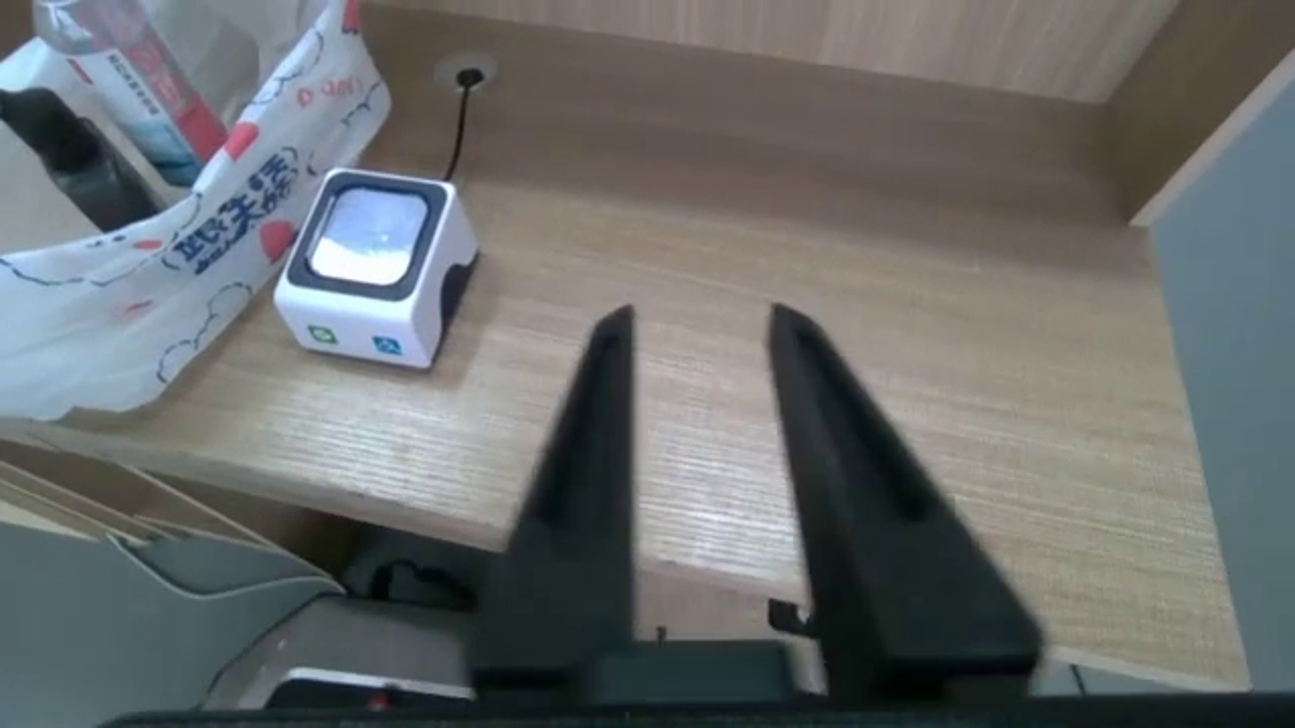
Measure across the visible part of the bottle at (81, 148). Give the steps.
Physical size ≈ 3.9 cm
Edge pixels: (51, 176), (99, 132)
Size in pixels = √((99 − 51)² + (176 − 132)²) = 65 px
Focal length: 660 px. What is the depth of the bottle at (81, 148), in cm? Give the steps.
Distance from the camera = focal length × physical size ÷ size in pixels = 660 × 3.9 ÷ 65 = 39.6 cm
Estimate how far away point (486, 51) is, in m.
0.577
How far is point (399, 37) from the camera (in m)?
0.584
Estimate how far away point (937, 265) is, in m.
0.462
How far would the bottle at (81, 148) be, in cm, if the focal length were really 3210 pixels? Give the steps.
Distance from the camera = focal length × physical size ÷ size in pixels = 3210 × 3.9 ÷ 65 = 192.6 cm
